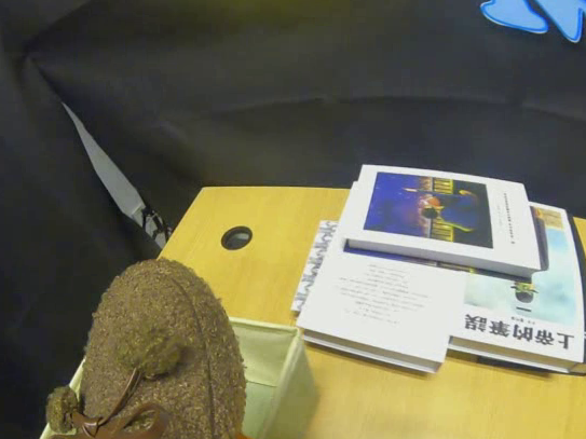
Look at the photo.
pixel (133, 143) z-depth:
0.81 m
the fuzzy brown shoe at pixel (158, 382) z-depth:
0.10 m
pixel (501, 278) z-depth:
0.36 m
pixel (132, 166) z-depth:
0.88 m
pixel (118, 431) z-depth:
0.09 m
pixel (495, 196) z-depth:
0.43 m
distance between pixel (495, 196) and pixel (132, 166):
0.83 m
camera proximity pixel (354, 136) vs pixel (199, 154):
pixel (354, 136)
